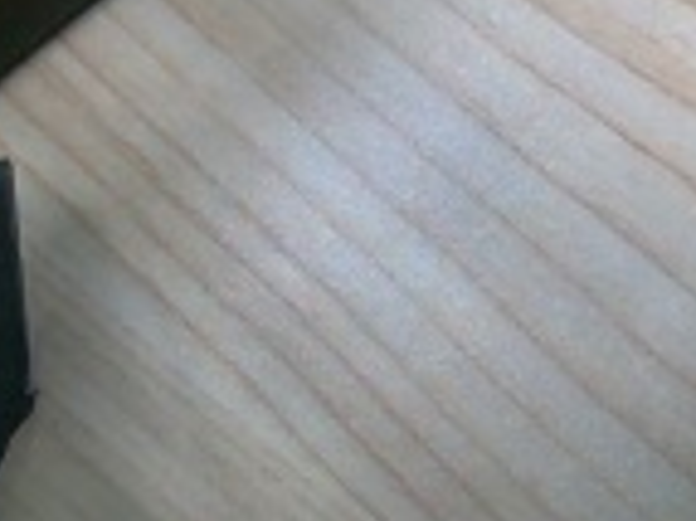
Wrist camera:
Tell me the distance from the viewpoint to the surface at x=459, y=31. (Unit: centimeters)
11.8 cm

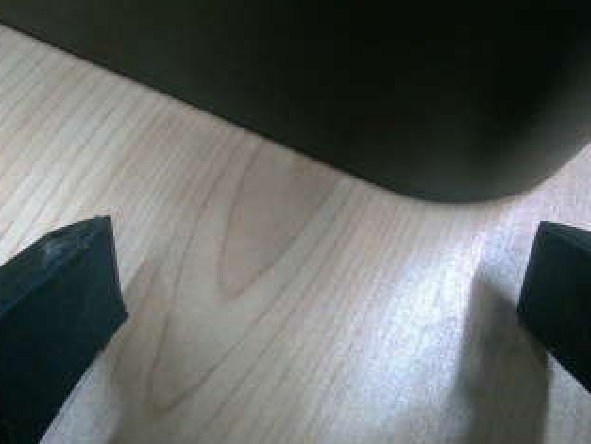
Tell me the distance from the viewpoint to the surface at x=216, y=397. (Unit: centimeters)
8.7 cm

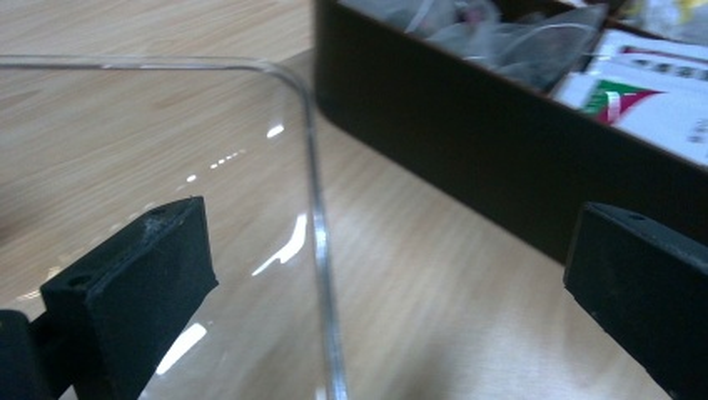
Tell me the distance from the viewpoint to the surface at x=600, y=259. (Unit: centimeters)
7.4 cm

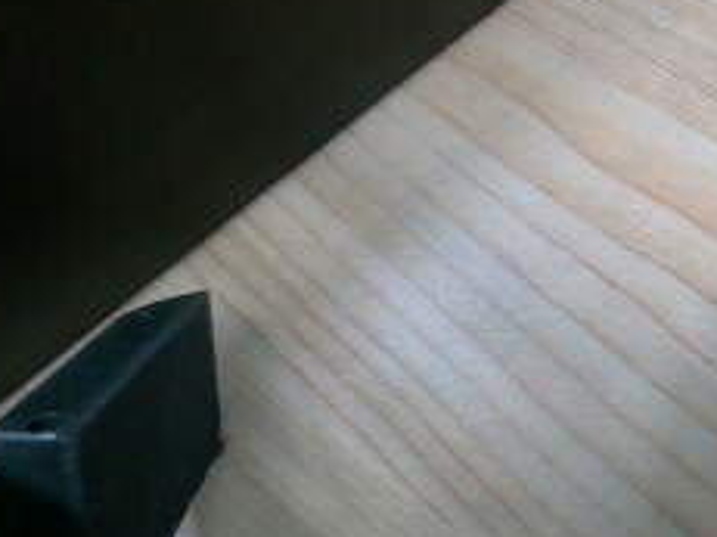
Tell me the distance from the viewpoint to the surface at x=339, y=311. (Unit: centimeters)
11.1 cm

